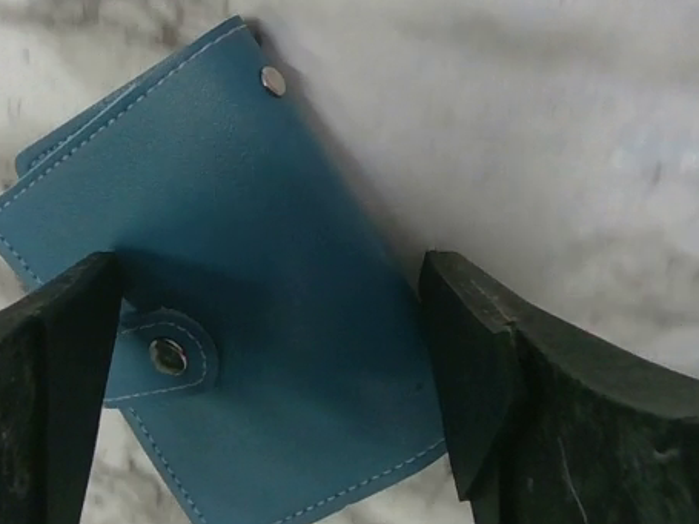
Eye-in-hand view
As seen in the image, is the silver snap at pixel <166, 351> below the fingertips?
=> yes
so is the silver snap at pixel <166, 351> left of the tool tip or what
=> yes
